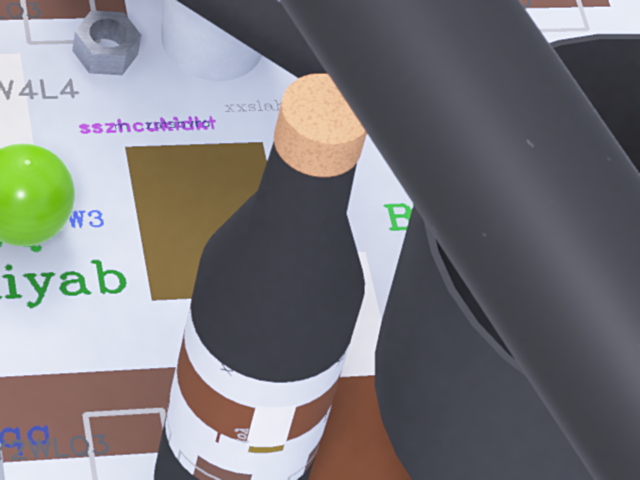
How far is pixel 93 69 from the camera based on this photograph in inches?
44.74

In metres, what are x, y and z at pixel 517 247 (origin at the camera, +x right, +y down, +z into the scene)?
(0.042, 0.002, 0.550)

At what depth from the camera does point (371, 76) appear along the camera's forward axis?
1.864ft

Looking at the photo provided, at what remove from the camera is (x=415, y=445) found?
1.023 metres

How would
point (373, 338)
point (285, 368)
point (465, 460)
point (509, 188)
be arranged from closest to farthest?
point (509, 188) < point (285, 368) < point (465, 460) < point (373, 338)

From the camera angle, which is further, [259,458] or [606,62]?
[606,62]

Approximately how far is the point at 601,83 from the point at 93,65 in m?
0.228

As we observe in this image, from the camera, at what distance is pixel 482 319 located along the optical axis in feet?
3.567

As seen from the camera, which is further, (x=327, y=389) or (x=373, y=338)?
(x=373, y=338)

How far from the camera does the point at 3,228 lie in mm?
1049

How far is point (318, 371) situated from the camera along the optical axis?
3.006 ft

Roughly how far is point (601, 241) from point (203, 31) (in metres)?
0.591

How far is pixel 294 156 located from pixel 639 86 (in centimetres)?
27.1

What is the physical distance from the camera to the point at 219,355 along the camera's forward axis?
0.912 metres

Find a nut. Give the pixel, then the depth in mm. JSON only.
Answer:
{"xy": [108, 30], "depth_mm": 1148}

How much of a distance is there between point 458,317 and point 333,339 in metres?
0.067

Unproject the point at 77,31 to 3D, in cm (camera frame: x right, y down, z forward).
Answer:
(-10.7, -9.2, 113.4)

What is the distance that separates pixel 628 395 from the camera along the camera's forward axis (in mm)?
538
